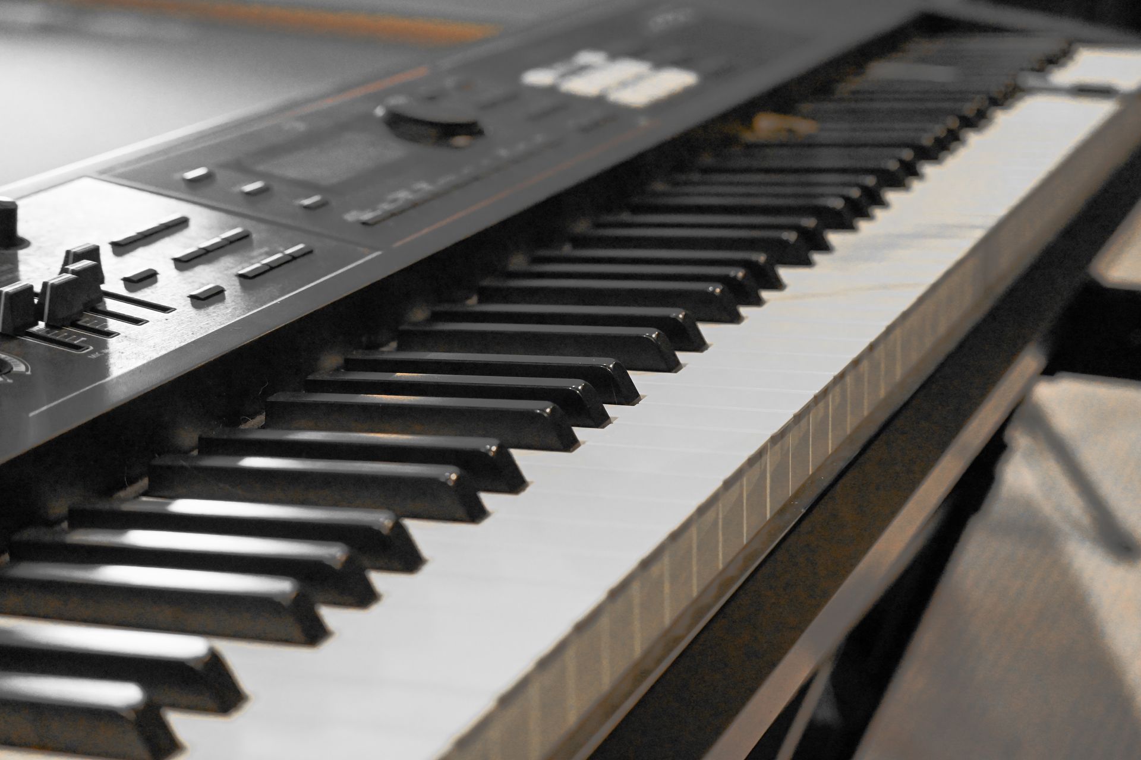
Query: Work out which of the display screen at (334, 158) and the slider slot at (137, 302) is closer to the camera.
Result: The closer one is the slider slot.
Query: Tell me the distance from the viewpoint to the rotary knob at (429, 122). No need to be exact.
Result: Approximately 27 inches.
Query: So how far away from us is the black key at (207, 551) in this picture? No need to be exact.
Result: 18 inches or so.
